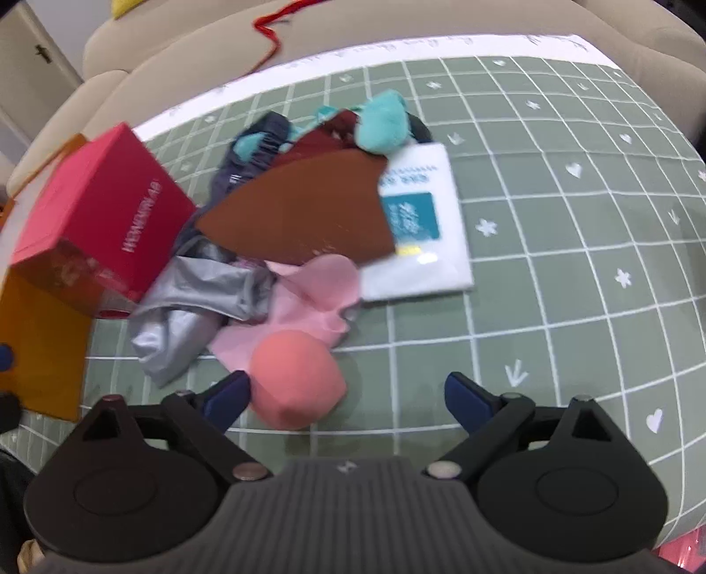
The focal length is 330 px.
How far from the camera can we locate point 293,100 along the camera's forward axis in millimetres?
334

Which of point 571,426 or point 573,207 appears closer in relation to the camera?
point 571,426

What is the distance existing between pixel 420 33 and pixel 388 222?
405 mm

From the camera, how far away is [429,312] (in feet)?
0.633

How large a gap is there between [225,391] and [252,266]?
96 millimetres

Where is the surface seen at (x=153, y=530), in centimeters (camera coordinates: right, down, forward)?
(-2.9, 3.5, 3.4)

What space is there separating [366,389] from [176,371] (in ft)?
0.451

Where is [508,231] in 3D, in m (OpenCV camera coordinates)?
(0.107, -0.045, 0.203)

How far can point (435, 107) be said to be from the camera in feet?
0.896

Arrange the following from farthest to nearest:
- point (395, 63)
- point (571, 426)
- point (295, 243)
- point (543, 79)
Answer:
point (395, 63) > point (543, 79) > point (295, 243) > point (571, 426)

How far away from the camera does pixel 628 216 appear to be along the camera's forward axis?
18.2 centimetres

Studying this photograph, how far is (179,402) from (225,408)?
0.027 m

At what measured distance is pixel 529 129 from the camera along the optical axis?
23.7cm

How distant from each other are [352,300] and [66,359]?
0.279m

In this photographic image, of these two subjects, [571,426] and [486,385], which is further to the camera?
[486,385]

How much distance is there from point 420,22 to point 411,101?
0.273 metres

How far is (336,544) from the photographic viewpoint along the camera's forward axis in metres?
0.036

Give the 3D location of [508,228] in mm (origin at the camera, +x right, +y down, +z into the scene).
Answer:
(109, -47, 204)

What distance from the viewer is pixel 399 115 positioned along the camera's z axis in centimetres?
20.6

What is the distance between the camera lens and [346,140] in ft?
0.725

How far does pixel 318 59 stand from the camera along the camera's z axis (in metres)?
0.376

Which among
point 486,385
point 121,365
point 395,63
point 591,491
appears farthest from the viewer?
point 395,63

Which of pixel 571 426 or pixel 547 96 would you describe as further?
pixel 547 96
